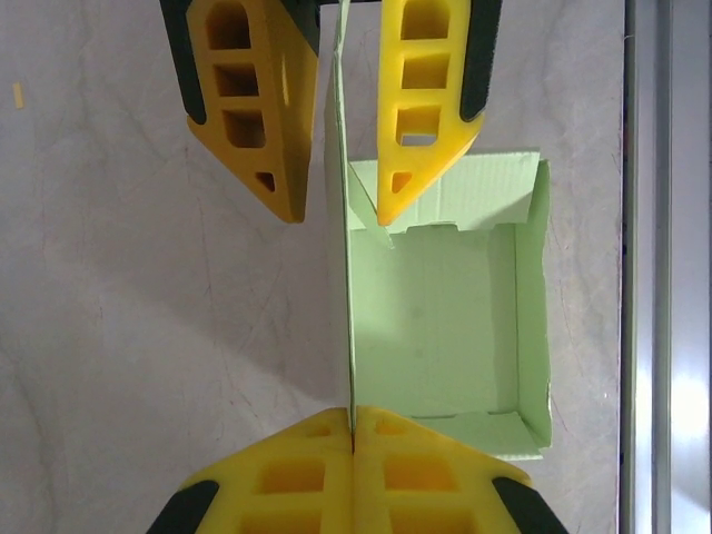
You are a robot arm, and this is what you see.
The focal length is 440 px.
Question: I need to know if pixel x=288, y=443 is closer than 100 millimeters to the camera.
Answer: yep

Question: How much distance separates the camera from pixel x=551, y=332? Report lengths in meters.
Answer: 0.257

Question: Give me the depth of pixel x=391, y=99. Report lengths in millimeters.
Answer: 103

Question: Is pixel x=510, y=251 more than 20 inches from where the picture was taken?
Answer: nope

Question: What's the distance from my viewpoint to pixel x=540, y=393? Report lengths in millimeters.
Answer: 229

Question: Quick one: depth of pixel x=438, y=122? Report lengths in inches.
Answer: 4.5

